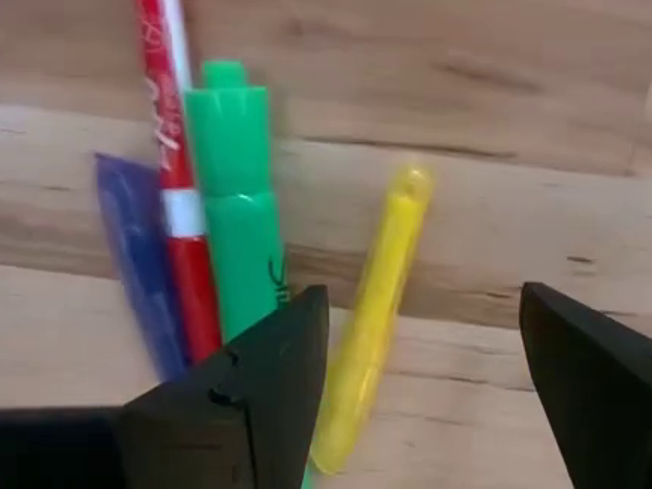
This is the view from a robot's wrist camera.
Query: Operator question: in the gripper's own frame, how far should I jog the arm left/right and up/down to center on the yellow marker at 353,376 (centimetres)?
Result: left by 1.8 centimetres, down by 2.8 centimetres
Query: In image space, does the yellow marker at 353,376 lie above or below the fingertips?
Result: below
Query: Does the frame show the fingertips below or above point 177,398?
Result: above
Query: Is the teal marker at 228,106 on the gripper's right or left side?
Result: left
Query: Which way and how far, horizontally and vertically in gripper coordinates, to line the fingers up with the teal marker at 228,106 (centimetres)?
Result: left by 4.5 centimetres, up by 4.2 centimetres
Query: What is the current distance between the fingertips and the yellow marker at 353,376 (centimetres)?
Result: 3.5 centimetres
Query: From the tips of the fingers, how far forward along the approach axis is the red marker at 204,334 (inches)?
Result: 0.4 inches
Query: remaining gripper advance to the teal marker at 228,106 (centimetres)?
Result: 1.5 centimetres
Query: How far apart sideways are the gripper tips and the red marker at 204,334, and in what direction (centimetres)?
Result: left by 5.6 centimetres
